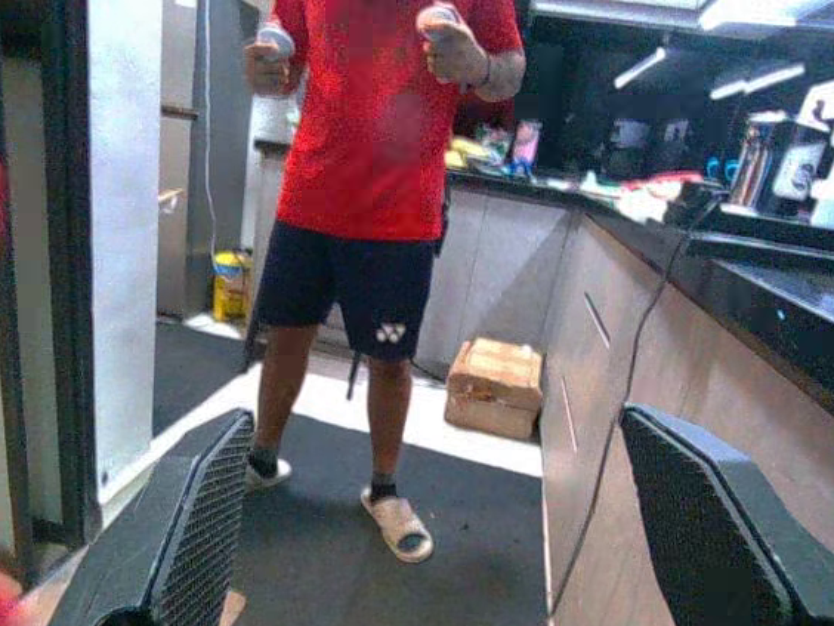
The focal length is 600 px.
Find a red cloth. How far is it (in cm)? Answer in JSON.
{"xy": [364, 176], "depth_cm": 113.8}
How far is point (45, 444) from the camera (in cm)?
109.3
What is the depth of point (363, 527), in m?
1.369
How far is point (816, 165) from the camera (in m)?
1.330
